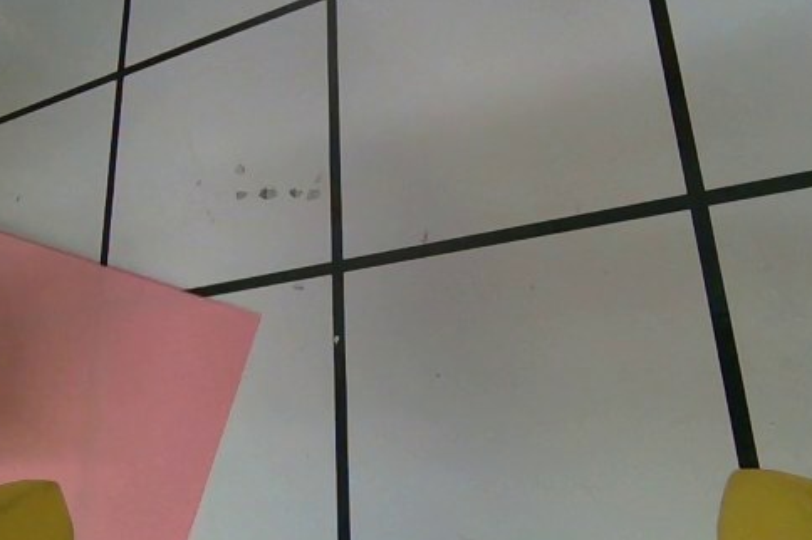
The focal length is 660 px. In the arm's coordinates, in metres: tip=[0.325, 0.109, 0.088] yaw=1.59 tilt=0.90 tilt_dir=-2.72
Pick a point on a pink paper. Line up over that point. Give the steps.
Pink paper: at (37, 361)
Spot straight below the gripper: (531, 505)
Gap right in the image ≈ -0.183 m
Gap up in the image ≈ 0.053 m
Image right, in the arm's axes = (cos(yaw), sin(yaw)) = (cos(1.59), sin(1.59)) = (-0.019, 1.000)
Image up, in the arm's axes = (-sin(yaw), cos(yaw)) = (-1.000, -0.019)
Move = gap right · image right + gap up · image up = -0.183 · (-0.019, 1.000) + 0.053 · (-1.000, -0.019) = (-0.050, -0.184) m
Target = tip + move = (0.325, 0.109) + (-0.050, -0.184) = (0.275, -0.075) m
Distance to move = √((-0.050)² + (-0.184)²) = 0.191 m
Lined up to begin with (within 0.02 m)? 0.191 ≥ 0.02, so no
